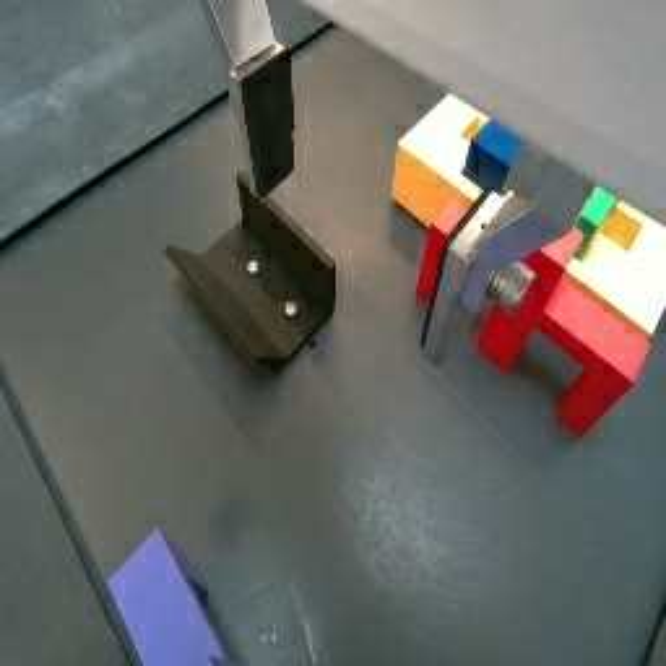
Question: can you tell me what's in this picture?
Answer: a robot gripper hangs over a dark grey surface with a black angled bracket, some red, yellow, blue and green block-like pieces, and a purple piece near the bottom left corner.

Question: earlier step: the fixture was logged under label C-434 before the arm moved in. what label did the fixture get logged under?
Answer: it was logged under C-434.

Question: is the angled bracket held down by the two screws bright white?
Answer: no, that bracket is black.

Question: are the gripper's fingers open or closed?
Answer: open, spread apart

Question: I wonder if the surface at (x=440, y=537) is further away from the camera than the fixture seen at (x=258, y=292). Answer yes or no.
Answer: No.

